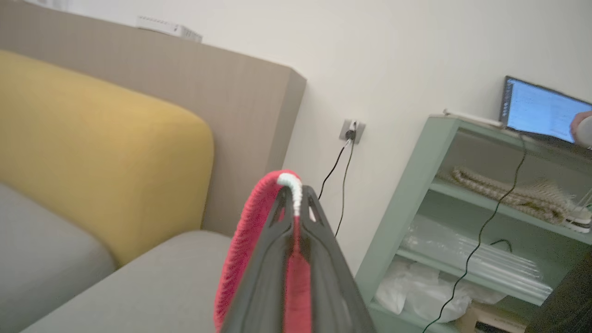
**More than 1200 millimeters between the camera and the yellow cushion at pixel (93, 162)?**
No.

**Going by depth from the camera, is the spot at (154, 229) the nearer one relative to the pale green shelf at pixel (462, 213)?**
Yes.

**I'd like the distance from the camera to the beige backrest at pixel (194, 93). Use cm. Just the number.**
76.5

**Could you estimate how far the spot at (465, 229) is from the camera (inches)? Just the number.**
37.3

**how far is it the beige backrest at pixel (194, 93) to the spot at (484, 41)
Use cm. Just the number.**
104.4

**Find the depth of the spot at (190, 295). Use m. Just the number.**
0.458

